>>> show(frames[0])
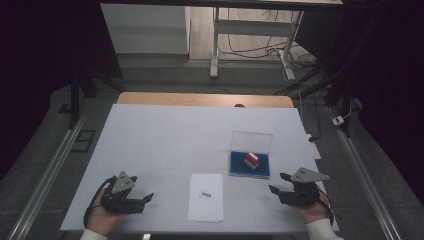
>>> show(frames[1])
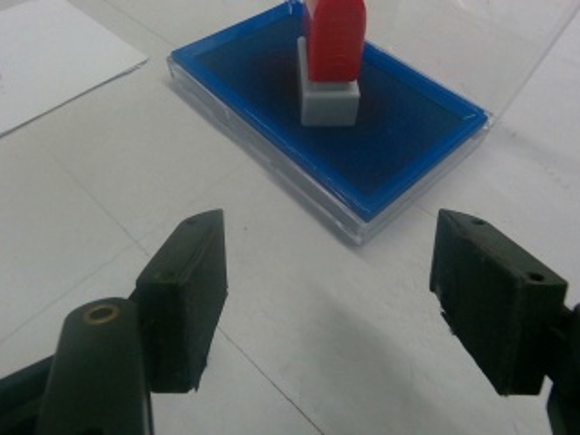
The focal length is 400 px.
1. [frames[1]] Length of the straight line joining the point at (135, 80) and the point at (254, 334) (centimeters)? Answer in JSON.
{"value_cm": 15.3}
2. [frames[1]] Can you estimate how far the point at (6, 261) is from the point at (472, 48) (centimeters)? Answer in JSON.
{"value_cm": 25.9}
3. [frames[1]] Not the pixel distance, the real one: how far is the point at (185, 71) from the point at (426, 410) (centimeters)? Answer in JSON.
{"value_cm": 17.6}
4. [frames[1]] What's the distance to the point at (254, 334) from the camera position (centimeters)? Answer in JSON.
{"value_cm": 13.5}
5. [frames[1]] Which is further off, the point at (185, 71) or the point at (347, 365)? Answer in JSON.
{"value": "point at (185, 71)"}
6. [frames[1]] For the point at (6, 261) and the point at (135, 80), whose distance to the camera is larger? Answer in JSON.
{"value": "point at (135, 80)"}
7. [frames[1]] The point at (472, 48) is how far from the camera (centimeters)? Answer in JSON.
{"value_cm": 23.2}
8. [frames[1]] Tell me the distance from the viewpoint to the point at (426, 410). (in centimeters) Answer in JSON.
{"value_cm": 12.3}
